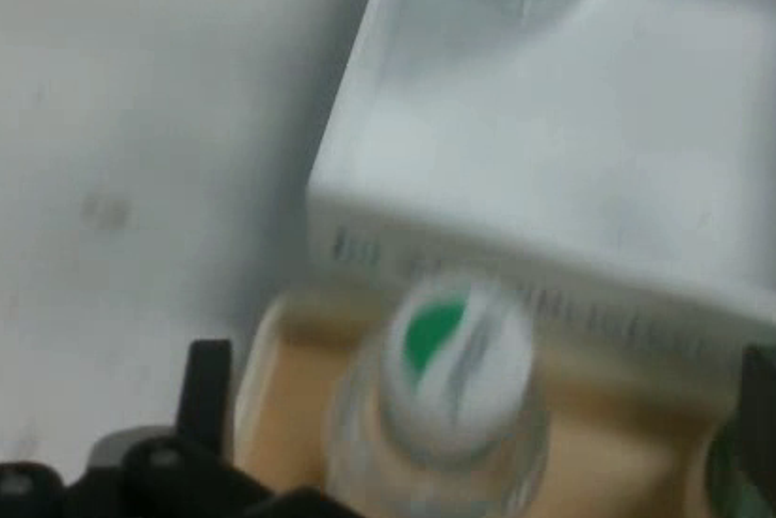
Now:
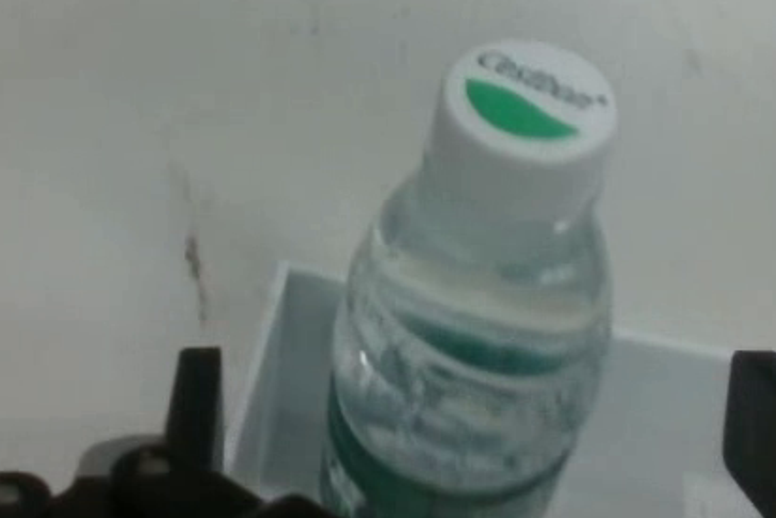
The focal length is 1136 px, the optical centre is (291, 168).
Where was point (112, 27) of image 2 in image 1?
out of view
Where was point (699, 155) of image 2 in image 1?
out of view
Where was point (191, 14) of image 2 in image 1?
out of view
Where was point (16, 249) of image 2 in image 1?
out of view
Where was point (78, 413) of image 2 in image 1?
out of view
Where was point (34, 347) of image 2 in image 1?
out of view
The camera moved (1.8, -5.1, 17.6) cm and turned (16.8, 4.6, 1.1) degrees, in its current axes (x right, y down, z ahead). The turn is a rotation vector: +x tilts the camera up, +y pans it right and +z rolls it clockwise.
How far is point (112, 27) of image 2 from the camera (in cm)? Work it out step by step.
Match in image 1: out of view, so can't triangulate
Depth ≈ 49.3 cm
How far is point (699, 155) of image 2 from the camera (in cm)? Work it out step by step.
Match in image 1: out of view, so can't triangulate
Depth ≈ 45.2 cm
